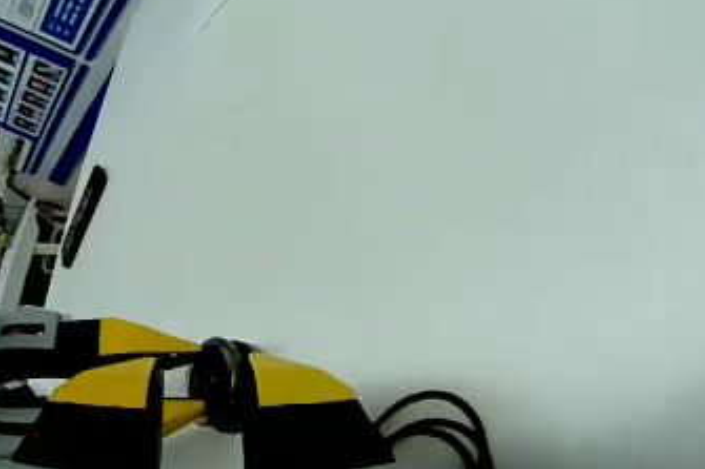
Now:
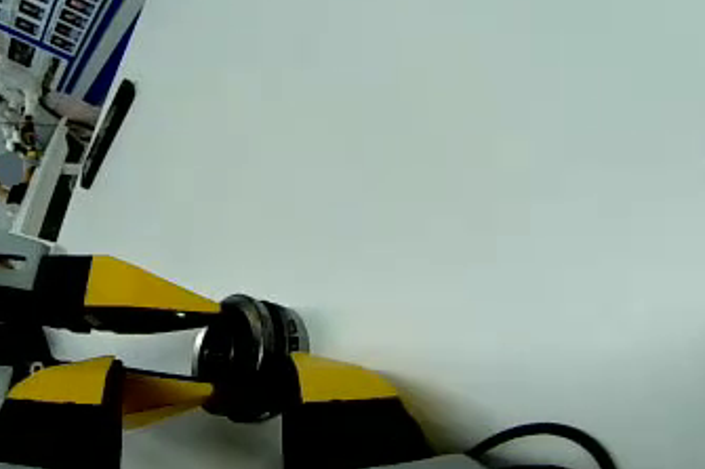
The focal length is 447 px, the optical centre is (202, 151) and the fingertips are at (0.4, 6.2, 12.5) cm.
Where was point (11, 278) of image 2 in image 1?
[35, 341]
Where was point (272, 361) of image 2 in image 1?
[242, 384]
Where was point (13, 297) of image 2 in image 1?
[39, 355]
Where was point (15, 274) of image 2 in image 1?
[37, 337]
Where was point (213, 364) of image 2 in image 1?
[200, 389]
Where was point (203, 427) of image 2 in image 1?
[199, 437]
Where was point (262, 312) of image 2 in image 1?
[232, 349]
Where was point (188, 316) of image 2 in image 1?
[179, 356]
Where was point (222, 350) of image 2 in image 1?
[205, 378]
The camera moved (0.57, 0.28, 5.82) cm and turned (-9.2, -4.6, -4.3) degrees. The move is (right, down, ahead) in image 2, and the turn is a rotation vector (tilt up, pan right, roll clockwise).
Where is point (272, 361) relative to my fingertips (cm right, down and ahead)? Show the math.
Same point in image 1: (242, 384)
Lens distortion: too large to triangulate
Depth ≈ 12.0 cm
Right of the camera ≈ 2.1 cm
Down from the camera ≈ 6.2 cm
From the fingertips = (right, down, depth) - fingertips = (2.1, 6.2, 12.0) - (0.4, 6.2, 12.5) = (1.7, 0.0, -0.5) cm
Between the fingers? yes
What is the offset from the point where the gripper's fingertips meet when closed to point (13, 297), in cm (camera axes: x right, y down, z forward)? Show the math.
Same point in image 1: (39, 355)
Lens distortion: significant, but it mostly cancels in the depth
Without the rotation = (39, 355) rotated by (9.2, 4.6, 4.3) degrees = (75, 259)
Disparity in x = 75 - 13 = 62 px
Pixels from centre = 75 - 202 = -127 px
Depth = (focal length × move right - pixels from centre × move ahead) / disparity = (447 × 0.57 - (-127) × 5.82) / 62 = (254.79 - (-739.14)) / 62 = 993.93 / 62 = 16.0 cm
Right of the camera ≈ -7.5 cm
Down from the camera ≈ 5.8 cm
From the fingertips = (right, down, depth) - fingertips = (-7.5, 5.8, 16.0) - (0.4, 6.2, 12.5) = (-7.9, -0.4, 3.5) cm
Between the fingers? no
